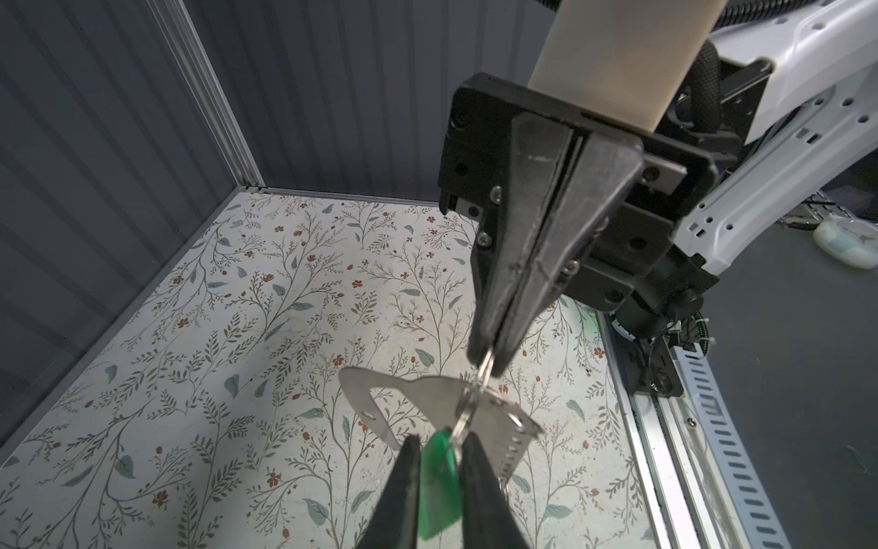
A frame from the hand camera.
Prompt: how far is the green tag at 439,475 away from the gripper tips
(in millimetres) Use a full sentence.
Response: From the end effector fingertips to the green tag at 439,475 it is 9mm.

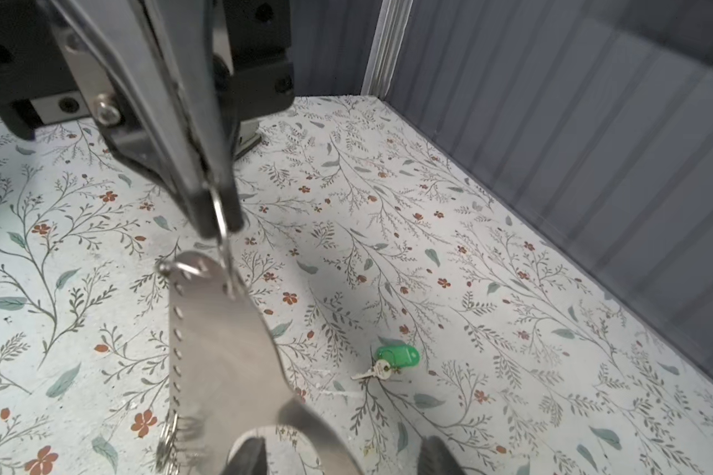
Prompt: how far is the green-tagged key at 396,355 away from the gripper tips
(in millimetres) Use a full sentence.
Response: From the end effector fingertips to the green-tagged key at 396,355 it is 296mm.

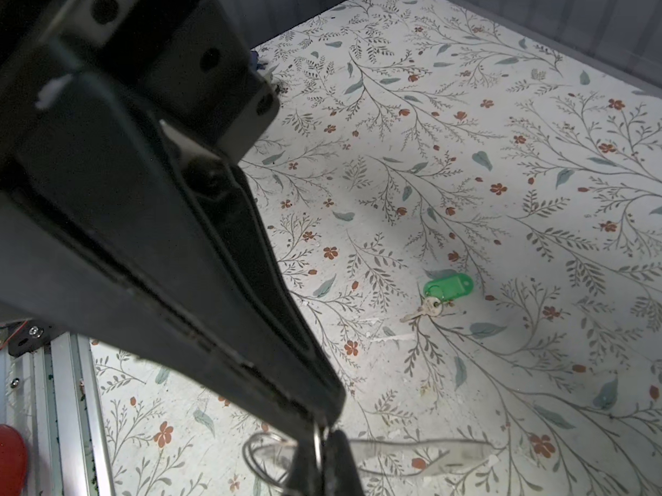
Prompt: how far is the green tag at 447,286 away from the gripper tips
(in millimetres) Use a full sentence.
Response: From the end effector fingertips to the green tag at 447,286 it is 289mm.

